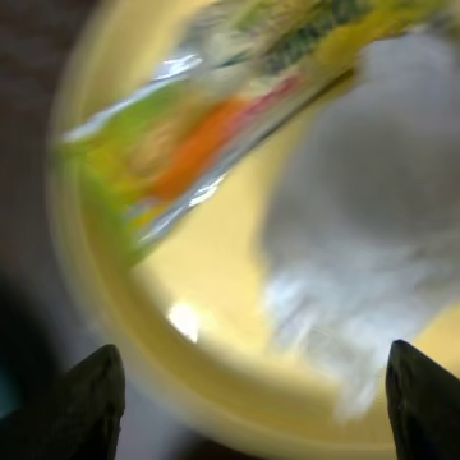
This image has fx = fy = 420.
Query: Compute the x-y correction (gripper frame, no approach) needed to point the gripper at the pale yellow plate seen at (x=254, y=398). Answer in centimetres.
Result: right 0.3 and down 4.9
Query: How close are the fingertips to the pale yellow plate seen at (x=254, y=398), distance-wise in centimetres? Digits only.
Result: 6.4
